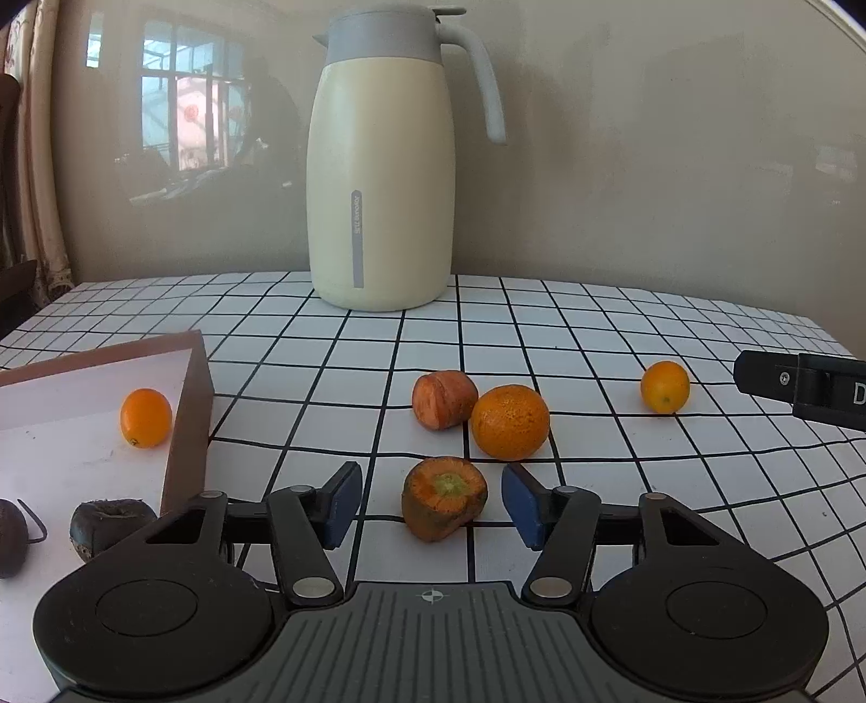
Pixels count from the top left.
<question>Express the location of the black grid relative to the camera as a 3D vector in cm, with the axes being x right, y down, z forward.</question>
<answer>(-7.6, 0.6, 25.3)</answer>
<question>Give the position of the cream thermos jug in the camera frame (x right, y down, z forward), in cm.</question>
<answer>(-3.9, -16.5, 27.1)</answer>
